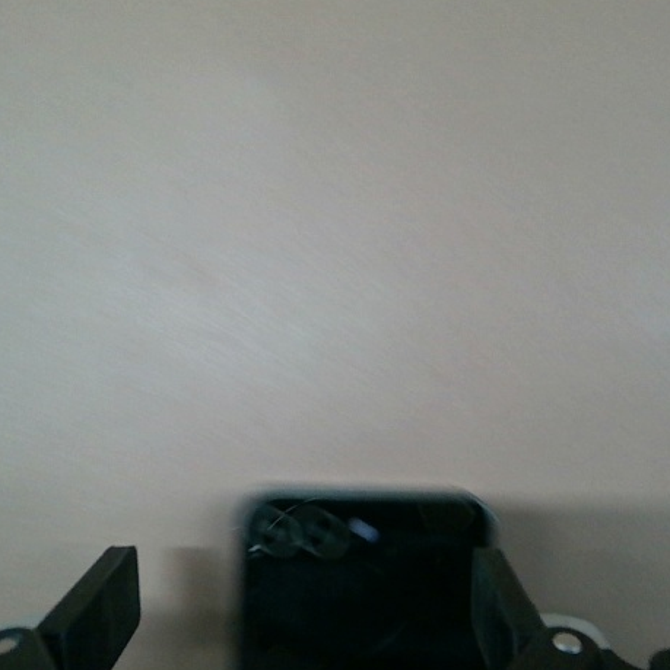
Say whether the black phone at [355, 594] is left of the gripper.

No.

